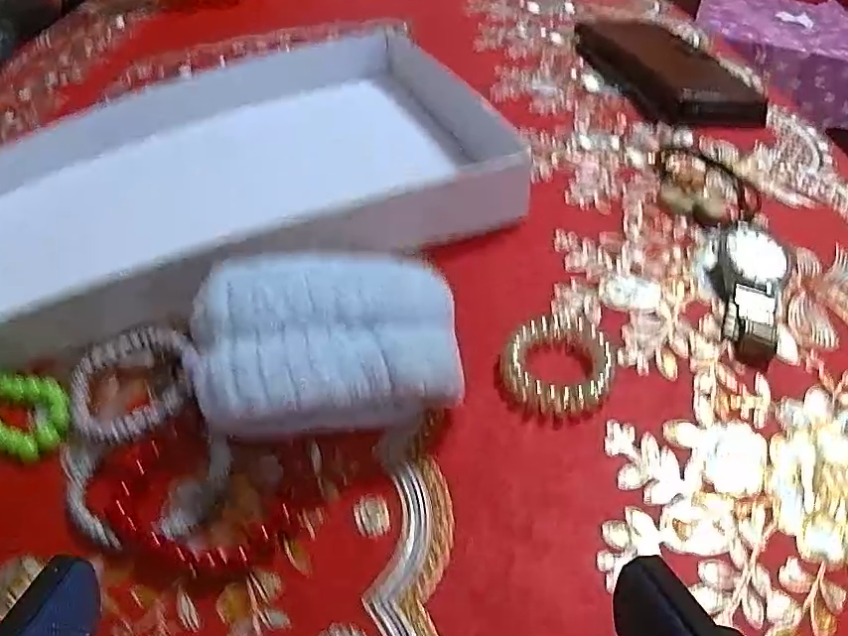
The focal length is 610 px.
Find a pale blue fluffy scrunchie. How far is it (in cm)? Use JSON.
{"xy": [321, 337], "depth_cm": 16.9}
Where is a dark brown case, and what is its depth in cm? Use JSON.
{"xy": [670, 70], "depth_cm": 32.5}
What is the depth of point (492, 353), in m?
0.22
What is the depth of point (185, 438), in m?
0.21
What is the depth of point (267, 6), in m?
0.59
